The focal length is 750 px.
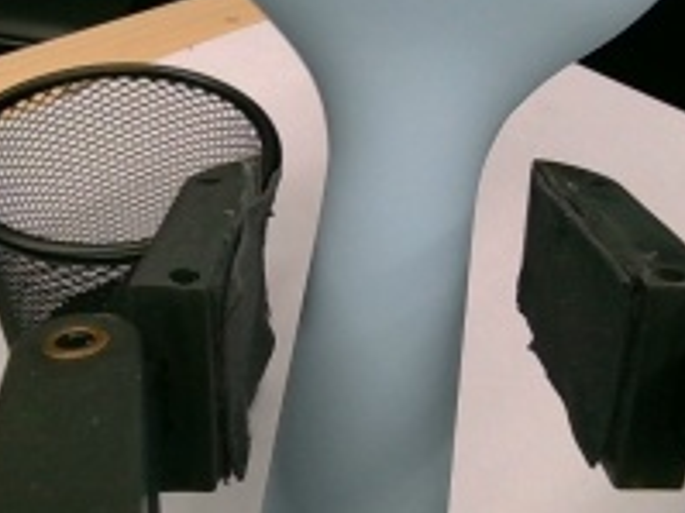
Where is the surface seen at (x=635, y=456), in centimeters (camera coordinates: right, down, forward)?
(3.2, 2.2, 8.2)

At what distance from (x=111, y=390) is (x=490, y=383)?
0.23 meters

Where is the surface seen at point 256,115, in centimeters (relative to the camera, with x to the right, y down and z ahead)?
(-2.6, -4.2, 22.3)

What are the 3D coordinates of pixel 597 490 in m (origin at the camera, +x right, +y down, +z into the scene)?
(0.087, 0.079, 0.256)

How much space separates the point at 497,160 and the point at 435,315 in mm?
306

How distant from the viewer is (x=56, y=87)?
0.754 feet

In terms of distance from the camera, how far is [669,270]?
0.08 metres

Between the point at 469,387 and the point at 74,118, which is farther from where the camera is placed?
the point at 469,387

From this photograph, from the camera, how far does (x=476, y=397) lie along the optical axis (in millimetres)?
280

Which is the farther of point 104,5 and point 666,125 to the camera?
point 104,5

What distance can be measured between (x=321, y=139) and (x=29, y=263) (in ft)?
0.79

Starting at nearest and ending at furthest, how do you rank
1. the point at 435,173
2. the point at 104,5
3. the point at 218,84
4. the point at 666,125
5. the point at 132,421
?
1. the point at 132,421
2. the point at 435,173
3. the point at 218,84
4. the point at 666,125
5. the point at 104,5

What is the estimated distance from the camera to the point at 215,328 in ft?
0.26

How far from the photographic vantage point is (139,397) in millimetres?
66

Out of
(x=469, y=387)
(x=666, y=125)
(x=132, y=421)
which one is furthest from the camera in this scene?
(x=666, y=125)

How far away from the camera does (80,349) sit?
0.07 meters

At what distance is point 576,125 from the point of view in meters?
0.43

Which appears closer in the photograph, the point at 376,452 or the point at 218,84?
the point at 376,452

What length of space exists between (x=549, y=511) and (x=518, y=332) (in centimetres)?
7.8

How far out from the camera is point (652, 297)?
0.247ft

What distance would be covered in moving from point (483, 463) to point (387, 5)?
0.20 m

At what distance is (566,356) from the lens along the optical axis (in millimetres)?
94

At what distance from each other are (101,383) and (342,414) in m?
0.04
